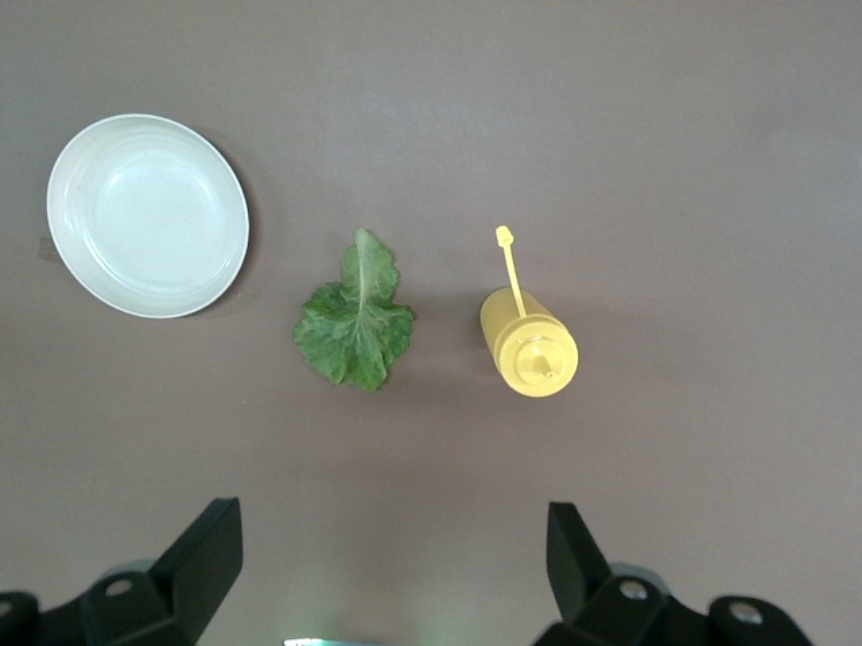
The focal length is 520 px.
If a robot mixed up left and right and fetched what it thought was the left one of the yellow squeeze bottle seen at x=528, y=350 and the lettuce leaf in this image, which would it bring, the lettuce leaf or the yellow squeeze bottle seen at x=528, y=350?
The yellow squeeze bottle.
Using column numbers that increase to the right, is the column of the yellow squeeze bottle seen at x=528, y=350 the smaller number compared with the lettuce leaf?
No.
